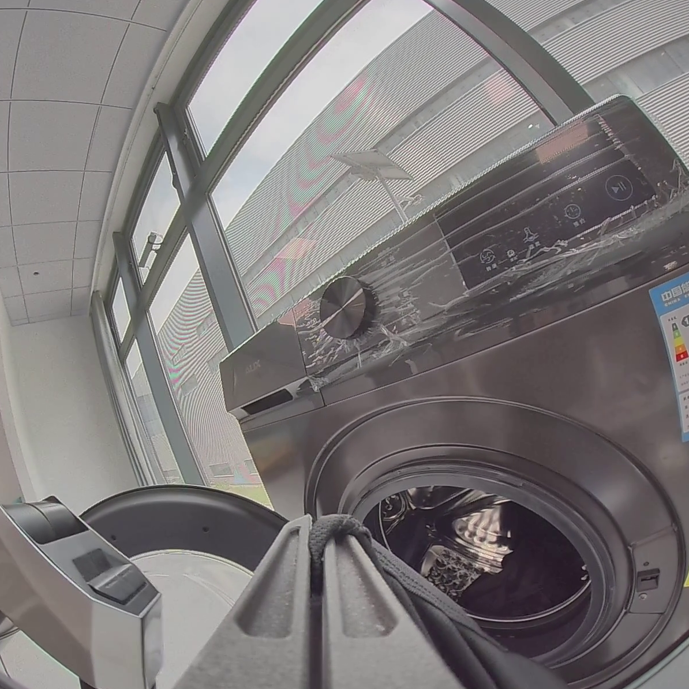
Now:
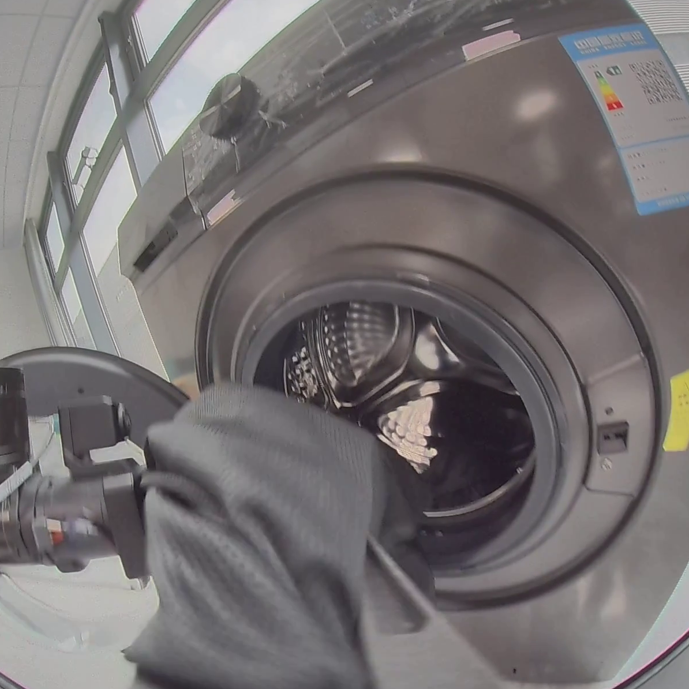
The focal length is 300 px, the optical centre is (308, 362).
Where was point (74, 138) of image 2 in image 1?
[139, 222]
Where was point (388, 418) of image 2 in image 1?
[463, 521]
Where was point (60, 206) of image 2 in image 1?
[127, 283]
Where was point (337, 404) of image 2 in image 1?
[413, 507]
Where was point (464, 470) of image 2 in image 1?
[534, 578]
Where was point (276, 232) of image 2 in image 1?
[391, 423]
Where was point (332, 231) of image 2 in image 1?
[442, 432]
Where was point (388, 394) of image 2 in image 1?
[462, 502]
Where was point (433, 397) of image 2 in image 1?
[503, 506]
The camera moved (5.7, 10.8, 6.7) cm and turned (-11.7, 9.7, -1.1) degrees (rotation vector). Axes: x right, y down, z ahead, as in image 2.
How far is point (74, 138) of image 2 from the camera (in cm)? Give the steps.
Same point in image 1: (139, 222)
Lens distortion: too large to triangulate
Depth by eye ~ 173.3 cm
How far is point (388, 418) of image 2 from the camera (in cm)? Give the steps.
Same point in image 1: (463, 521)
Lens distortion: too large to triangulate
Depth by eye ~ 59.3 cm
